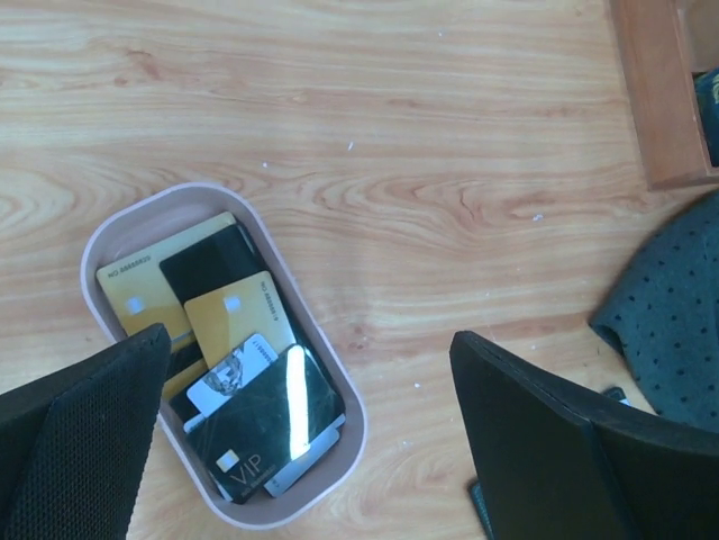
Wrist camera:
Seen from the camera, the black card at (255, 435) lies at a depth of 284 millimeters.
To be level with the gold card at (238, 312), the gripper must still advance 86 millimeters.
The left/right gap between the gripper fingers and the black card at (255, 435) measures 33 millimeters left.
The left-right offset of the gold card at (238, 312) with respect to the end effector is 44 millimeters left.
